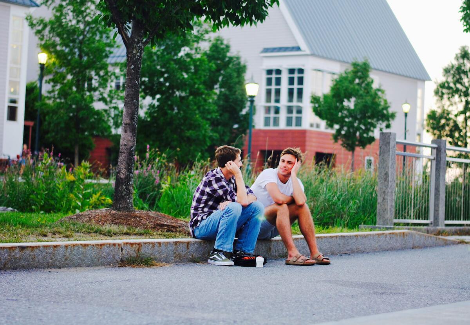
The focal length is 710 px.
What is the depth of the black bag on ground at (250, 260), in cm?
747.3
